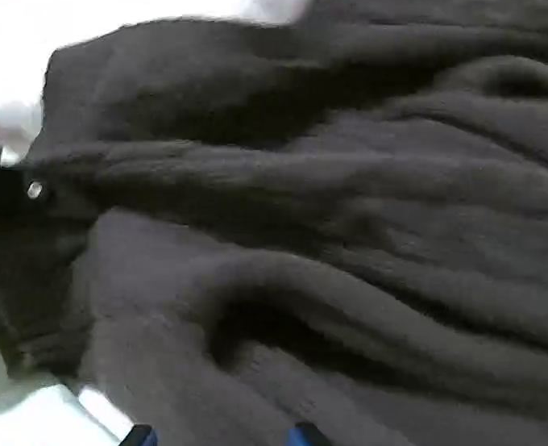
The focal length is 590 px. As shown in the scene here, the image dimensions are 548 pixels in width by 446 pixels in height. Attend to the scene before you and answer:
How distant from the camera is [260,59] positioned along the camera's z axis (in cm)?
26.8

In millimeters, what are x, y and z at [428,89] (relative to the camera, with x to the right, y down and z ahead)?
(72, -63, 271)

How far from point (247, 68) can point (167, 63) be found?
3.6 centimetres

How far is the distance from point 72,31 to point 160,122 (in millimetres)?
173

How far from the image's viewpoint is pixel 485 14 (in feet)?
0.90

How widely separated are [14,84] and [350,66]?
0.26 metres

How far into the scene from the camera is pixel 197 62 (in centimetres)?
26.4

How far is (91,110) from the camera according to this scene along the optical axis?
0.846 feet

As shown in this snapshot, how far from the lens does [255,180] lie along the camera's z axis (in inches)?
8.42

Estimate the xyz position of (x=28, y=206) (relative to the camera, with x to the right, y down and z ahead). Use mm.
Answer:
(-95, -8, 222)

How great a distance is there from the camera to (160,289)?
0.682ft

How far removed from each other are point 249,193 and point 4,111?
0.28m

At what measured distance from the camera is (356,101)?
0.28 meters

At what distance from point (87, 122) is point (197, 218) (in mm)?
75

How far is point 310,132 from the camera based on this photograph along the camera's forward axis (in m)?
0.28

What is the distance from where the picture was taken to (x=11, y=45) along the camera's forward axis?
0.42 m

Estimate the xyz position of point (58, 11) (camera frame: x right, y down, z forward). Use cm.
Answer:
(-15.2, -15.9, 40.3)
